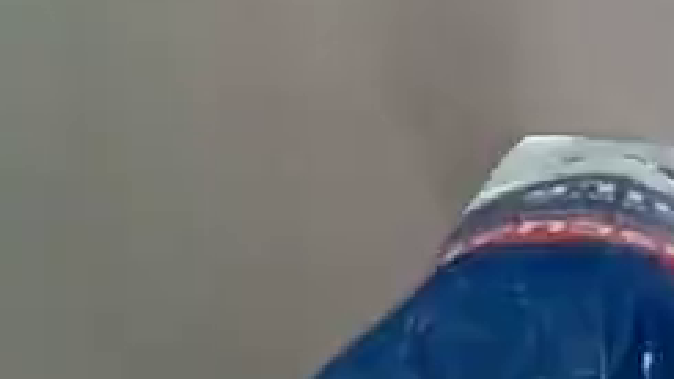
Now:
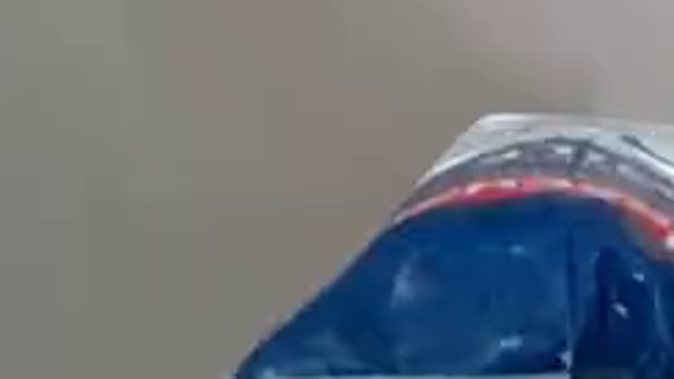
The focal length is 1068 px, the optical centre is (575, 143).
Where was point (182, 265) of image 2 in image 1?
[390, 155]
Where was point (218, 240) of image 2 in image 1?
[454, 132]
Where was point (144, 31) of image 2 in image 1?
out of view
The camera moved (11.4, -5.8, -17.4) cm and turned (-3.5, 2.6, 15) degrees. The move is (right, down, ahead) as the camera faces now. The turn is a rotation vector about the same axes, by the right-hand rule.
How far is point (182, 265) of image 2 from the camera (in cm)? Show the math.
In image 1: (390, 155)
Lens distortion: small
With the camera's turn undone = (390, 155) rotated by (3.5, -2.6, -15) degrees = (341, 145)
Disparity in x = 341 - 182 = 159 px
Pixels from centre = 341 - 575 = -234 px
Depth = (focal length × move right - pixels from centre × move ahead) / disparity = (1068 × 11.4 - (-234) × (-17.4)) / 159 = (12175.2 - 4071.6) / 159 = 8103.6 / 159 = 51.0 cm
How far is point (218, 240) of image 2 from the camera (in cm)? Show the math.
In image 1: (454, 132)
Lens distortion: small
With the camera's turn undone = (454, 132) rotated by (3.5, -2.6, -15) degrees = (398, 105)
Disparity in x = 398 - 218 = 180 px
Pixels from centre = 398 - 575 = -177 px
Depth = (focal length × move right - pixels from centre × move ahead) / disparity = (1068 × 11.4 - (-177) × (-17.4)) / 180 = (12175.2 - 3079.8) / 180 = 9095.4 / 180 = 50.5 cm
